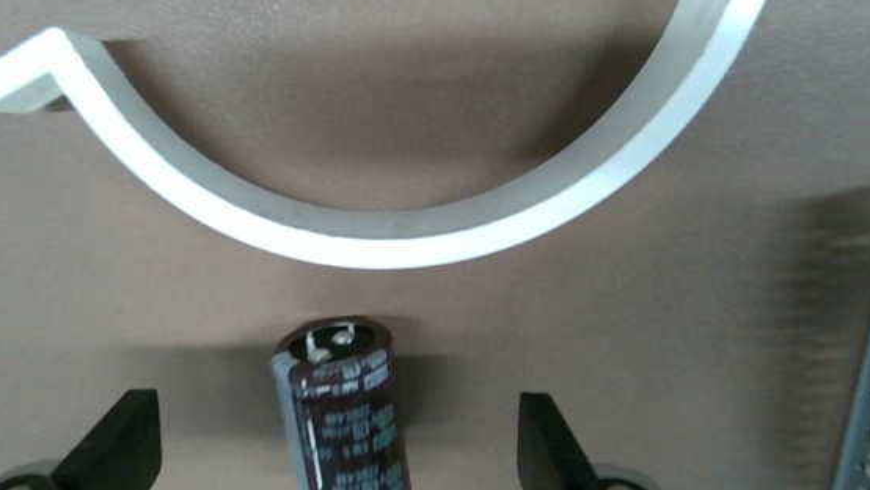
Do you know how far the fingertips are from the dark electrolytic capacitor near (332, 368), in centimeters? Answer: 3.2
